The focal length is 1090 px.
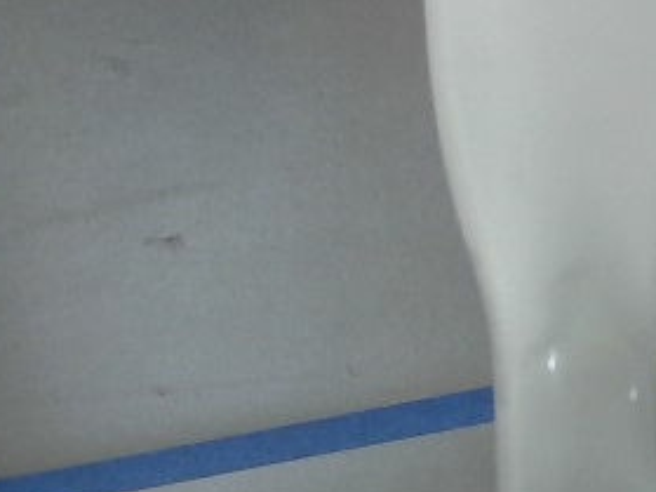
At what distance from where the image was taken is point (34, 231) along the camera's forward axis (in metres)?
0.285

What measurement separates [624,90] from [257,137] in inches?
5.63

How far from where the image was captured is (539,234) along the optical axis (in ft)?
0.466

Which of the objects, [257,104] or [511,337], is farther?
[257,104]

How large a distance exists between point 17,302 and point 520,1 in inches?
7.35

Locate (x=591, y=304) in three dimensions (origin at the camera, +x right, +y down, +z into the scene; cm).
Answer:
(3.4, 0.8, 14.0)

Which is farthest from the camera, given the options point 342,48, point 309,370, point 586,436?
point 309,370

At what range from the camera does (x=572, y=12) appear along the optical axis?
13.9 centimetres

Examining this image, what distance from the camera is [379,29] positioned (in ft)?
0.855

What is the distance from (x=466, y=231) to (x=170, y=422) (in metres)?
0.162

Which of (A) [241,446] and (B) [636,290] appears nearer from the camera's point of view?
(B) [636,290]

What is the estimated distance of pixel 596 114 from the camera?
14.0 cm

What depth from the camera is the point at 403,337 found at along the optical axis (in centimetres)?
27.9

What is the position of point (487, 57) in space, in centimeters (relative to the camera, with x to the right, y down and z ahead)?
(2.1, -2.5, 14.3)

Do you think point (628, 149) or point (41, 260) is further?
point (41, 260)

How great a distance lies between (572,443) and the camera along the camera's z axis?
0.140m

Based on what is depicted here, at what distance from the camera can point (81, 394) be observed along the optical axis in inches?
11.58

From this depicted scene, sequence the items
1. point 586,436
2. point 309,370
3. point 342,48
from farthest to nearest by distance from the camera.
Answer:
point 309,370 → point 342,48 → point 586,436

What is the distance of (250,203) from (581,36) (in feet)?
0.480

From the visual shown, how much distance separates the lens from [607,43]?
0.139 meters

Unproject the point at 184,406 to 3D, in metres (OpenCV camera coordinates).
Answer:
(-0.036, 0.041, 0.291)

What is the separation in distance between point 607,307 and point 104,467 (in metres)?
0.190

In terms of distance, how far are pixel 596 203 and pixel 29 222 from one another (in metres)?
0.180
